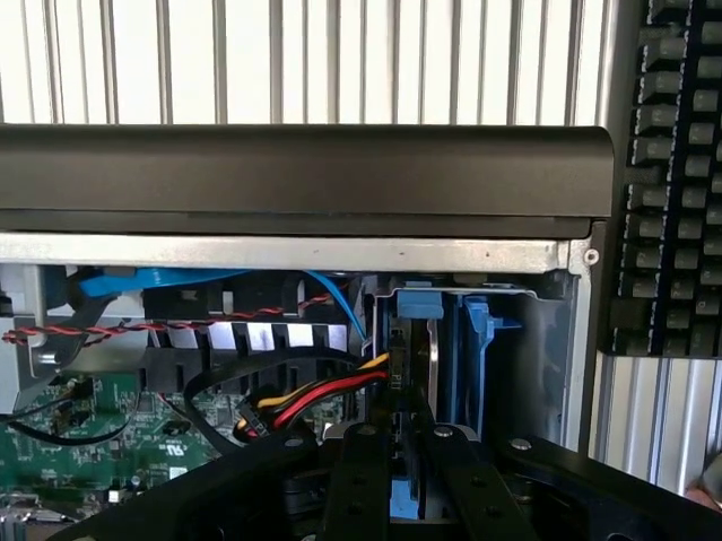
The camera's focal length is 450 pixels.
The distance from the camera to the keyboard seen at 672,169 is 277 mm.
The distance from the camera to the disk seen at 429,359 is 172 mm.
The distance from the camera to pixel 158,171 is 146 mm.
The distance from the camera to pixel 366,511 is 72 mm.
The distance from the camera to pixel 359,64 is 313 mm.
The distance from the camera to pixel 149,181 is 147 mm.
